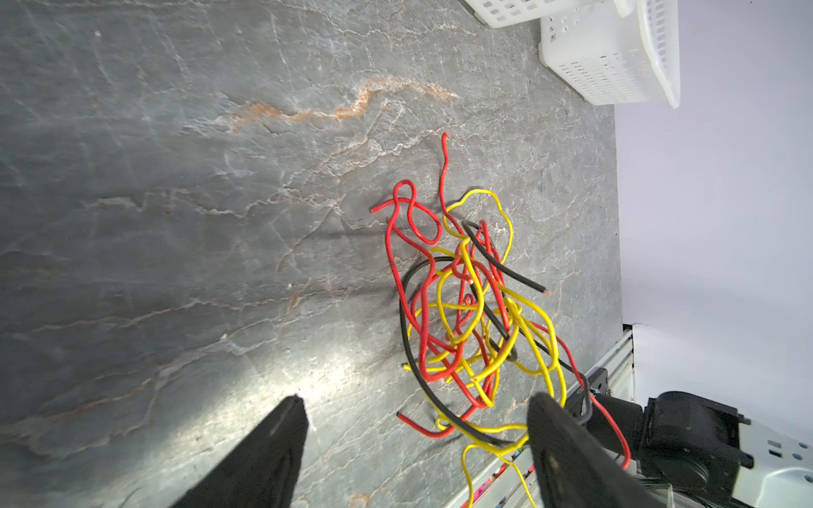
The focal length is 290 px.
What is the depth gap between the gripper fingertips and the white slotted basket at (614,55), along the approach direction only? 28.6 cm
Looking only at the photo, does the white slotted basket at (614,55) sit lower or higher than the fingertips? higher
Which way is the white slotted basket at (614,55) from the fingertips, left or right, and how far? right by 21.4 cm
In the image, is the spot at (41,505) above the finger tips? no
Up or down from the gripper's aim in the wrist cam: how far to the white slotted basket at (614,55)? up by 12.4 cm
